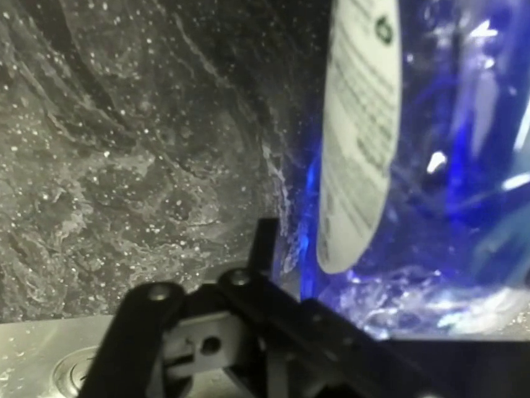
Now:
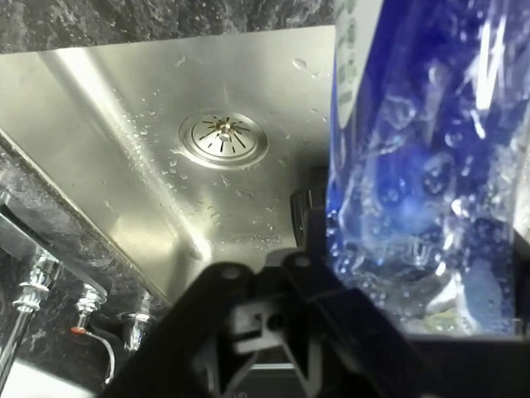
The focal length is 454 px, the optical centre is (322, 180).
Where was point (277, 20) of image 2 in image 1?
hidden
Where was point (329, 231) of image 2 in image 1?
moved
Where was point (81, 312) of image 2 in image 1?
out of view
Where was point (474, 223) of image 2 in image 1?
moved
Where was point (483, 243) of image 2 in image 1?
moved
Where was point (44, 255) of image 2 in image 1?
out of view
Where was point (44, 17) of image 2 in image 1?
out of view
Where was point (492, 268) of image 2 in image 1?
moved
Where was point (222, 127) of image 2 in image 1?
hidden
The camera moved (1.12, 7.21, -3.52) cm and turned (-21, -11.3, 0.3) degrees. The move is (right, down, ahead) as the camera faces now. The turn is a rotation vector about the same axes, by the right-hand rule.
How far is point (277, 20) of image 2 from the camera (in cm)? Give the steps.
Match in image 1: hidden, so can't triangulate
Depth ≈ 28.5 cm
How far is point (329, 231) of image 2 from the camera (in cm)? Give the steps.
Match in image 1: it moved, so can't triangulate
Depth ≈ 14.3 cm
